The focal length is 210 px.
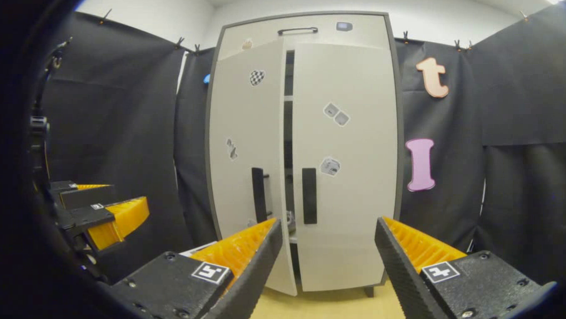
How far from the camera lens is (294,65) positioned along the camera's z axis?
0.39 metres

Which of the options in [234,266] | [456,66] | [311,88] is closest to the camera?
[234,266]

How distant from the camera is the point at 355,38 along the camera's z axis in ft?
1.40

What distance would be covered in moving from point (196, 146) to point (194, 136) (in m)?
0.07

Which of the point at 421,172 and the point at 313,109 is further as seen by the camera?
the point at 421,172

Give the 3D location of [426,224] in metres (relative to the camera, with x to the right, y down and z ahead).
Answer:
(0.818, 0.465, 0.900)

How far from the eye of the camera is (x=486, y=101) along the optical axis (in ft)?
2.07

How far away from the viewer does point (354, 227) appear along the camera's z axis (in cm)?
43.7

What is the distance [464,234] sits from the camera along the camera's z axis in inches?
31.65

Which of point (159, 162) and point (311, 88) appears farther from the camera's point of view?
point (159, 162)

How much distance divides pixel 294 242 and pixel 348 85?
0.43 meters

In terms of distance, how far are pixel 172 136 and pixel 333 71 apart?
96.7cm

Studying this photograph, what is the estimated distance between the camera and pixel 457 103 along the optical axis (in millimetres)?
776

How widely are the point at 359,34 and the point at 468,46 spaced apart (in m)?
1.14

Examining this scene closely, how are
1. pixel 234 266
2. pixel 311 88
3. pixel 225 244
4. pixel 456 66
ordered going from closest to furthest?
pixel 234 266 → pixel 225 244 → pixel 311 88 → pixel 456 66

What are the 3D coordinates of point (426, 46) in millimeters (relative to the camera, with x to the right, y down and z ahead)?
(846, -785, 794)

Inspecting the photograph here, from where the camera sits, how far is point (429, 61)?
0.80 m

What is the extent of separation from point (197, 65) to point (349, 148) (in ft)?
3.64

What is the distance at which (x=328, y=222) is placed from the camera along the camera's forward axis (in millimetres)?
433

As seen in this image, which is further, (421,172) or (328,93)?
(421,172)

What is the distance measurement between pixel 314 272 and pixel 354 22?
2.657ft

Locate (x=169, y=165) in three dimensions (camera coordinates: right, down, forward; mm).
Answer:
(-637, 52, 978)

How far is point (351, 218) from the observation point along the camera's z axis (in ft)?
1.42
